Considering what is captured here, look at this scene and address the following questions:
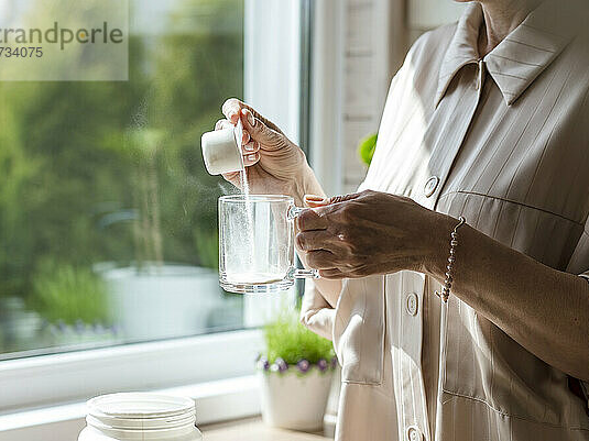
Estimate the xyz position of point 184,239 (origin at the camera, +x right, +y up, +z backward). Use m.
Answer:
(-0.24, -0.04, -1.93)

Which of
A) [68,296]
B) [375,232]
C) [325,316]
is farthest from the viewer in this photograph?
[68,296]

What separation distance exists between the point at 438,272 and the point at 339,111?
1.06 m

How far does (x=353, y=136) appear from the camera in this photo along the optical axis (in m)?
2.06

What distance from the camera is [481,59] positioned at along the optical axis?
1312 millimetres

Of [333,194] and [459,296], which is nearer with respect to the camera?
[459,296]

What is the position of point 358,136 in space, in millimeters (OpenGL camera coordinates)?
(150, 197, -2057)

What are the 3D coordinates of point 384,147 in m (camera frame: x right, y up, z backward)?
(0.15, 0.12, -1.47)

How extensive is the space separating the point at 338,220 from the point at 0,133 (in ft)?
2.91

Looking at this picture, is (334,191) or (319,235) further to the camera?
(334,191)

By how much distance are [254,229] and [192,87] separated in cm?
82

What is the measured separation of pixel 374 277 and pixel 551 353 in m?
0.36

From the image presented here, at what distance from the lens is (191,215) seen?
1.93 metres

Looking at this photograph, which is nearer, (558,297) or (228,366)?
(558,297)

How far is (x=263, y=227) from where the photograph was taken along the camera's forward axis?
119 cm

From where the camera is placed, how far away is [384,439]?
138cm

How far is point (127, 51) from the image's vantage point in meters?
1.82

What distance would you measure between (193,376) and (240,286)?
826 mm

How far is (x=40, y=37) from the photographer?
169 centimetres

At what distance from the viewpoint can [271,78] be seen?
2074 mm

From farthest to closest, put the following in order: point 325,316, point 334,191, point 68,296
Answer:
point 334,191 > point 68,296 > point 325,316

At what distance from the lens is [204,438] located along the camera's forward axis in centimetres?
174

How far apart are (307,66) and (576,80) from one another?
3.24ft
